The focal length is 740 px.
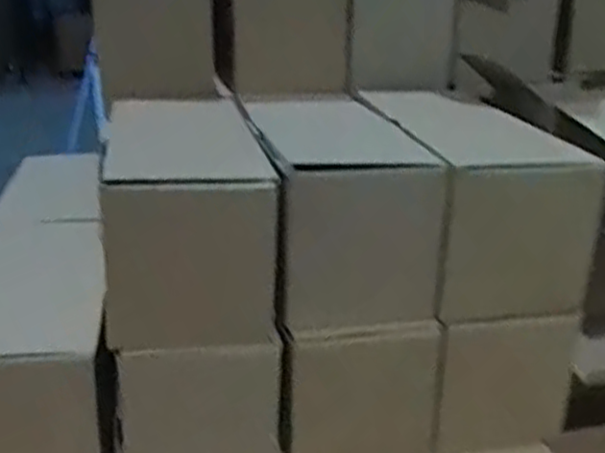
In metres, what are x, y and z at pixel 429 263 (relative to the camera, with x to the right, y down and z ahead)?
(0.076, 0.022, 0.445)

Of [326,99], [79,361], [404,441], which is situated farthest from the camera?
[326,99]

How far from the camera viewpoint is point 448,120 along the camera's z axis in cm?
58.1

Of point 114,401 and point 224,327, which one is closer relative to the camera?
point 114,401

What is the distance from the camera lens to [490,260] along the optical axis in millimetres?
427

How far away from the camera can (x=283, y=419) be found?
0.437 meters

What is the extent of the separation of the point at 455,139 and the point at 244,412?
0.899 feet

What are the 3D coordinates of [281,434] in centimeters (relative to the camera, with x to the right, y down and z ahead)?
(-1.2, 12.4, 44.0)

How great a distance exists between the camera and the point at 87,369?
40.9 centimetres

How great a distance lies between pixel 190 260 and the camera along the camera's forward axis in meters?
0.437

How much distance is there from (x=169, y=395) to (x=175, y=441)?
0.032 m

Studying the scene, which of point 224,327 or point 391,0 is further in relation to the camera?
point 391,0

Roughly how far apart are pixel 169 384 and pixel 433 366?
0.158 m

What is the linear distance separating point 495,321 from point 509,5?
31.9 cm

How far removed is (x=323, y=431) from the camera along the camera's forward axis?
44.5 cm

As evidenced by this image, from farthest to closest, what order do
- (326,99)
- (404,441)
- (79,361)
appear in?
(326,99), (404,441), (79,361)

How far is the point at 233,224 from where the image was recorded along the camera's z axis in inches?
16.99

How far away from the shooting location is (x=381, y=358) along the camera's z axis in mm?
434

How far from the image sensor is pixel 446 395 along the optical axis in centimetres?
46.2

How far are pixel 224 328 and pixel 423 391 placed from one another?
0.446 feet

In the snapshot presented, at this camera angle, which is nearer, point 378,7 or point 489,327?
point 489,327

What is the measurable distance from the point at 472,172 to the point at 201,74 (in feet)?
0.984

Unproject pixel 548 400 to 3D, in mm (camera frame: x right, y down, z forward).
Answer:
(160, 114, 485)
